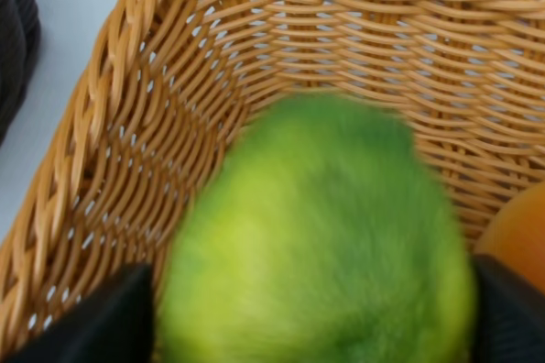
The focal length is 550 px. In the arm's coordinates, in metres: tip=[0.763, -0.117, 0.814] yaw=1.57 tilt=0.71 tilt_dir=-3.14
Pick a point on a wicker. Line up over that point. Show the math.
Wicker: at (299, 24)
Spot straight below the gripper: (309, 288)
Gap right in the image ≈ -0.001 m
Gap up in the image ≈ 0.093 m
Image right, in the arm's axes = (cos(yaw), sin(yaw)) = (cos(1.57), sin(1.57)) = (0.001, 1.000)
Image up, in the arm's axes = (-sin(yaw), cos(yaw)) = (-1.000, 0.001)
Move = gap right × image right + gap up × image up = -0.001 × (0.001, 1.000) + 0.093 × (-1.000, 0.001) = (-0.093, -0.001) m
Goal = tip + move = (0.763, -0.117) + (-0.093, -0.001) = (0.670, -0.118) m
Distance to move = √((-0.093)² + (-0.001)²) = 0.093 m
Lined up to begin with (within 0.02 m)? 0.093 ≥ 0.02, so no
